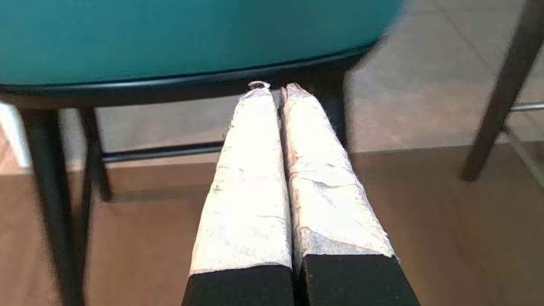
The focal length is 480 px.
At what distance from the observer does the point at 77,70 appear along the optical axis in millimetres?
314

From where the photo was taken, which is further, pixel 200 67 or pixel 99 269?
pixel 99 269

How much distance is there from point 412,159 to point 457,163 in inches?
3.72

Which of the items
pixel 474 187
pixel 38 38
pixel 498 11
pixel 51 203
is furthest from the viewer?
pixel 498 11

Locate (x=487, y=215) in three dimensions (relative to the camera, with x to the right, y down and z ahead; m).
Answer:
(0.417, 0.121, 0.970)

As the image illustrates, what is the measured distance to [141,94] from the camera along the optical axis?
1.135 feet

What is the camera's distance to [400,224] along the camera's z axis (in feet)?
3.130

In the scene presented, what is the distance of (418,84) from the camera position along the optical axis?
126.8 centimetres

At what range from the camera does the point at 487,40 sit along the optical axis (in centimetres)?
142.1

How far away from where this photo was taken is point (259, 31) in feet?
1.038

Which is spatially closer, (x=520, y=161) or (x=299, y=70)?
(x=299, y=70)

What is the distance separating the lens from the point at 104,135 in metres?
1.103

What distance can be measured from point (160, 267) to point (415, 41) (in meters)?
0.981

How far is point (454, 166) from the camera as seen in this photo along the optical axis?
3.481ft

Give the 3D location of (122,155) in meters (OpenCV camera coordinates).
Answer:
(-0.277, 0.004, 0.868)

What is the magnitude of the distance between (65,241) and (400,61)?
1069 millimetres

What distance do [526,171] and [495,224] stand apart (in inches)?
7.14

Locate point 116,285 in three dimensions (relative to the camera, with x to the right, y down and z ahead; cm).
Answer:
(-27.5, 23.4, 83.9)

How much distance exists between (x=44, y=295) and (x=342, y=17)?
0.746 m

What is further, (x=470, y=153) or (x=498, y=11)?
(x=498, y=11)

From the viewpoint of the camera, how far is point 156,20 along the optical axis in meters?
0.291

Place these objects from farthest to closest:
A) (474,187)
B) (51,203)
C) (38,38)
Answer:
(474,187) > (51,203) > (38,38)

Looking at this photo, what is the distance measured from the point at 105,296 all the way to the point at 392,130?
0.718 metres
